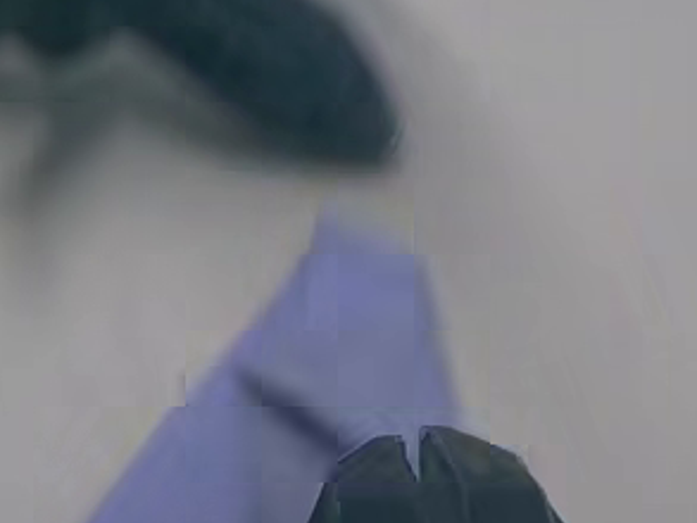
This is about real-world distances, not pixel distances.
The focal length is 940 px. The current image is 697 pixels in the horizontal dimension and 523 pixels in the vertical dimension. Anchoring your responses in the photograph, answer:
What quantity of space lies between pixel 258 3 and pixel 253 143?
1.26 inches

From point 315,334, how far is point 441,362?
0.025 m

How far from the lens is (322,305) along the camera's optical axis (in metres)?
0.183

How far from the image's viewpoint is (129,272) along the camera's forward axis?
0.193 meters

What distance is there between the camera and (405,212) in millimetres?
207

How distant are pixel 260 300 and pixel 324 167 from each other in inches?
1.81

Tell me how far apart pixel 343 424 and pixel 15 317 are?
0.230 feet

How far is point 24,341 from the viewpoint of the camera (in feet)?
0.588

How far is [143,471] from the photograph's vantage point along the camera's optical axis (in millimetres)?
157

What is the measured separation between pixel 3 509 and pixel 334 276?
0.252 ft

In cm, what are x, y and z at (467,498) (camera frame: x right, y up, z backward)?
(1.0, -1.9, -7.4)

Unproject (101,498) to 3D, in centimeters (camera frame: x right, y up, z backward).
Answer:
(-4.2, -4.0, -15.3)

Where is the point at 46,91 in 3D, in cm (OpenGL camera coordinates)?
(-7.3, 4.1, -23.1)

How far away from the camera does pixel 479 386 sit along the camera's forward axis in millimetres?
171

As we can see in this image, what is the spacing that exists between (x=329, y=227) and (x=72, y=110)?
0.072m

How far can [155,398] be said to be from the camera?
16.9 cm

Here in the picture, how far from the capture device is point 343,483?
7.9 cm

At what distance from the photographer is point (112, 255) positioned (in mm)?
196
